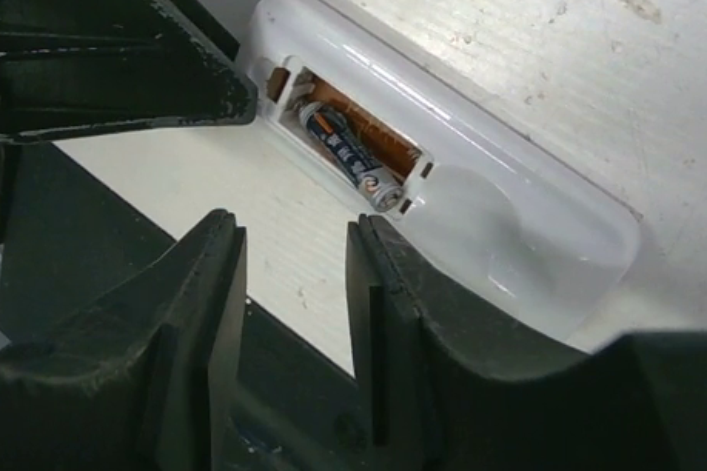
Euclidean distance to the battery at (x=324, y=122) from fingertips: 6.0 centimetres.
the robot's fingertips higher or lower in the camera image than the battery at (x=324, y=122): Lower.
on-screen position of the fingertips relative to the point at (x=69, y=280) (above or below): Above.
